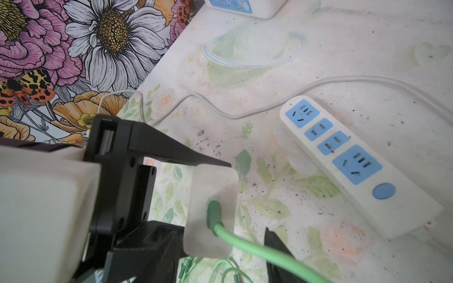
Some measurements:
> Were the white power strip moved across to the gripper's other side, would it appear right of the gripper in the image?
No
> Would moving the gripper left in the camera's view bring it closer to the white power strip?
No
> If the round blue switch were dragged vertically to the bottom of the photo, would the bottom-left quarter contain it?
No
